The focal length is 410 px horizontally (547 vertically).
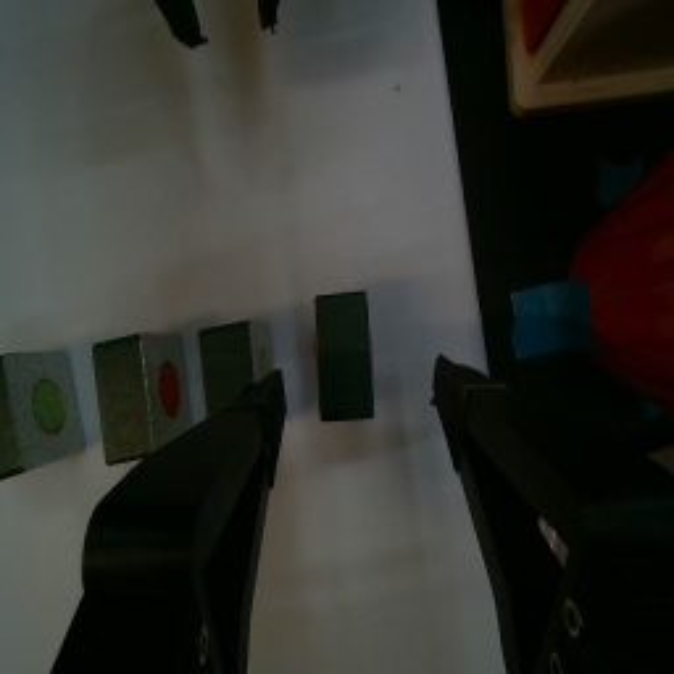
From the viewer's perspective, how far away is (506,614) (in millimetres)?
101

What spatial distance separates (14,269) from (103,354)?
78 millimetres

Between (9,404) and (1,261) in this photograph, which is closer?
(9,404)

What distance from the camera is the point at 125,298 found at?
7.67 inches

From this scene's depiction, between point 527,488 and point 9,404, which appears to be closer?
point 527,488

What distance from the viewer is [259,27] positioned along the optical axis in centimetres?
19.4

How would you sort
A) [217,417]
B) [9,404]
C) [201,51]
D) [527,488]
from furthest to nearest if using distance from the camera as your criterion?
[201,51], [9,404], [217,417], [527,488]

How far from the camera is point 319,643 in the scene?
19.0cm

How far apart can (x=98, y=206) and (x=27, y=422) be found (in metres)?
0.079

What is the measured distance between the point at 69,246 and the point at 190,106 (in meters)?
0.077

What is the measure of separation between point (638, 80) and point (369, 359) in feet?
0.502

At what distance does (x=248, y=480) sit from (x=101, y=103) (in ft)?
0.548

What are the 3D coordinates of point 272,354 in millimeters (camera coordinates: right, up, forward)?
(-31, -5, 191)

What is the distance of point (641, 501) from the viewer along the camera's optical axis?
71mm

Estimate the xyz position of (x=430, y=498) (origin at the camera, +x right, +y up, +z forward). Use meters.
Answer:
(0.042, -0.055, 0.189)

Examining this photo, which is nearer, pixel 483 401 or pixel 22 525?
pixel 483 401

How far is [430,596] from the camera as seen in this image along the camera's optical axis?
18.9cm

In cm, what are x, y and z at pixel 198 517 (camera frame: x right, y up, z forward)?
(-2.5, -2.4, 7.3)

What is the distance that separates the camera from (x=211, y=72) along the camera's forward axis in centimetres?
19.4

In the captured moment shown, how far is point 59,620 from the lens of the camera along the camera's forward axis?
0.639ft

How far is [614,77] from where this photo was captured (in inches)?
7.06

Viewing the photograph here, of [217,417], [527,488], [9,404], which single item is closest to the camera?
[527,488]

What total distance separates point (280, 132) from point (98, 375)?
0.366 feet
